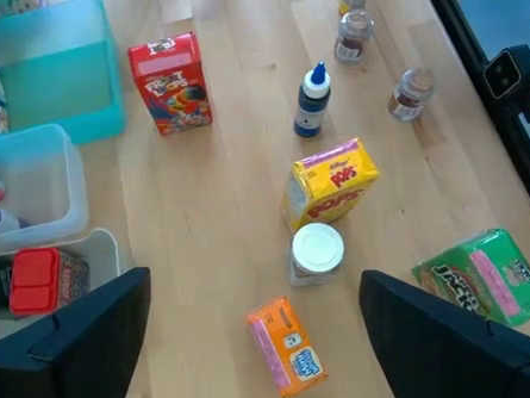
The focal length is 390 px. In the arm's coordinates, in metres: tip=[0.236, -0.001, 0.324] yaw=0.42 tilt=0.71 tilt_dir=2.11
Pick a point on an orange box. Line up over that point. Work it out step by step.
Orange box: at (279, 333)
Spot straight below the gripper: (258, 333)
Offset right in the image ≈ 0.016 m
Offset up in the image ≈ 0.001 m
Image right, in the arm's axes = (cos(yaw), sin(yaw)) = (cos(0.42), sin(0.42)) = (0.913, 0.408)
Image up, in the arm's axes = (-sin(yaw), cos(yaw)) = (-0.408, 0.913)
Move = offset right × image right + offset up × image up = 0.016 × (0.913, 0.408) + 0.001 × (-0.408, 0.913) = (0.014, 0.007) m
Goal = tip + move = (0.236, -0.001) + (0.014, 0.007) = (0.250, 0.006) m
Distance to move = √(0.014² + 0.007²) = 0.016 m
Lined up already (within 0.02 m)? 0.016 < 0.02, so yes
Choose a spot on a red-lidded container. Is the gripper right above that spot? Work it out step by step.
Red-lidded container: at (51, 273)
Spot straight below the gripper: (258, 333)
Offset right in the image ≈ -0.205 m
Offset up in the image ≈ 0.062 m
Image right, in the arm's axes = (cos(yaw), sin(yaw)) = (cos(0.42), sin(0.42)) = (0.913, 0.408)
Image up, in the arm's axes = (-sin(yaw), cos(yaw)) = (-0.408, 0.913)
Move = offset right × image right + offset up × image up = -0.205 × (0.913, 0.408) + 0.062 × (-0.408, 0.913) = (-0.212, -0.027) m
Goal = tip + move = (0.236, -0.001) + (-0.212, -0.027) = (0.024, -0.028) m
Distance to move = √((-0.212)² + (-0.027)²) = 0.214 m
Lined up (within 0.02 m)? 0.214 ≥ 0.02, so no
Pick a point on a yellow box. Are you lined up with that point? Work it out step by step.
Yellow box: at (331, 176)
Spot straight below the gripper: (258, 333)
Offset right in the image ≈ 0.069 m
Offset up in the image ≈ 0.131 m
Image right, in the arm's axes = (cos(yaw), sin(yaw)) = (cos(0.42), sin(0.42)) = (0.913, 0.408)
Image up, in the arm's axes = (-sin(yaw), cos(yaw)) = (-0.408, 0.913)
Move = offset right × image right + offset up × image up = 0.069 × (0.913, 0.408) + 0.131 × (-0.408, 0.913) = (0.010, 0.148) m
Goal = tip + move = (0.236, -0.001) + (0.010, 0.148) = (0.246, 0.147) m
Distance to move = √(0.010² + 0.148²) = 0.148 m
Lined up (within 0.02 m)? 0.148 ≥ 0.02, so no
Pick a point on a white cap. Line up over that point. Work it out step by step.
White cap: at (316, 243)
Spot straight below the gripper: (258, 333)
Offset right in the image ≈ 0.053 m
Offset up in the image ≈ 0.077 m
Image right, in the arm's axes = (cos(yaw), sin(yaw)) = (cos(0.42), sin(0.42)) = (0.913, 0.408)
Image up, in the arm's axes = (-sin(yaw), cos(yaw)) = (-0.408, 0.913)
Move = offset right × image right + offset up × image up = 0.053 × (0.913, 0.408) + 0.077 × (-0.408, 0.913) = (0.017, 0.092) m
Goal = tip + move = (0.236, -0.001) + (0.017, 0.092) = (0.253, 0.091) m
Distance to move = √(0.017² + 0.092²) = 0.094 m
Lined up already (within 0.02 m)? 0.094 ≥ 0.02, so no
